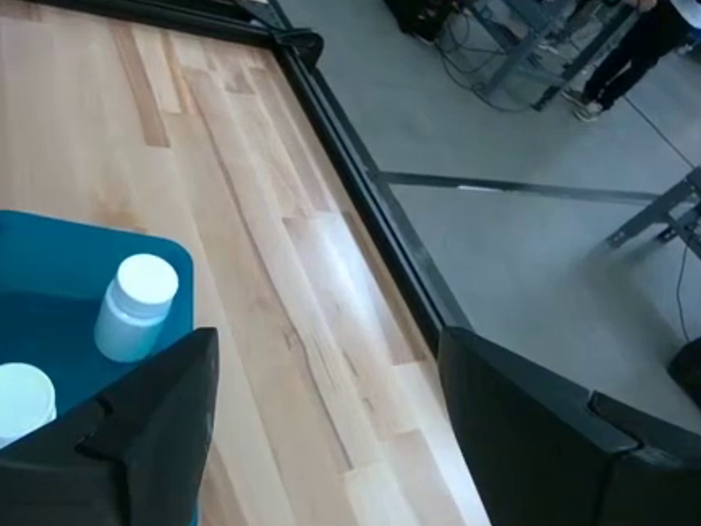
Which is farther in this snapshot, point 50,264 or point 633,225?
point 633,225

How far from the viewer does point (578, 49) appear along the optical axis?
378.2 cm

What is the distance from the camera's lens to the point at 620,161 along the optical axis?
12.652ft

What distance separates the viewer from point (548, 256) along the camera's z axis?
2.529 m

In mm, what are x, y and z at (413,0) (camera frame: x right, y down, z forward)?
(397, -1698, 3474)

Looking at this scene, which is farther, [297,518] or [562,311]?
[562,311]

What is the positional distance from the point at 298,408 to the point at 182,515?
1.008 ft

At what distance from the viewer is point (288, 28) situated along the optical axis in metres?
0.686

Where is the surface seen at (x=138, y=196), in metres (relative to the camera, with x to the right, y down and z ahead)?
(-0.178, -0.056, 0.424)

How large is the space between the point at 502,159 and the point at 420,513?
2.813 m

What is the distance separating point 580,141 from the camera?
12.263ft

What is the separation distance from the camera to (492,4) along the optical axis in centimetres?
361.5

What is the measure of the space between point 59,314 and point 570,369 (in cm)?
205.5

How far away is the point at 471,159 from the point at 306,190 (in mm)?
2418

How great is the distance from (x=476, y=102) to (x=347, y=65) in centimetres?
92.9

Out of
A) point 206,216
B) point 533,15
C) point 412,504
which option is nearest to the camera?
point 412,504

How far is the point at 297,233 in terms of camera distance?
49.3 cm

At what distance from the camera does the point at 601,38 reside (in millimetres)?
3489

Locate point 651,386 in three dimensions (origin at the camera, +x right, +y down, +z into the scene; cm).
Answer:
(121.3, 50.1, 227.6)

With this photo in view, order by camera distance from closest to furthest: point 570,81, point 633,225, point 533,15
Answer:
1. point 633,225
2. point 533,15
3. point 570,81

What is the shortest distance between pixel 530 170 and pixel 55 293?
9.902 ft

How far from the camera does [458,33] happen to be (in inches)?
144.78

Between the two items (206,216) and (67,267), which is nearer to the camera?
(67,267)
